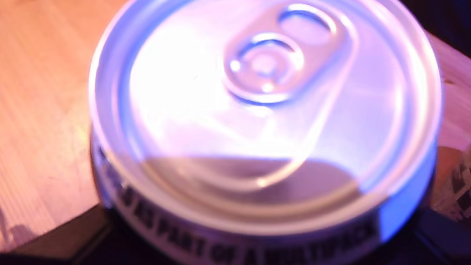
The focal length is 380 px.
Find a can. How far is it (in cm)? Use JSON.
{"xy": [265, 85], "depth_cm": 9.0}
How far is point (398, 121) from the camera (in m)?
0.084
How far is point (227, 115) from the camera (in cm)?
8.7
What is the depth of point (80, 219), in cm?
9.2
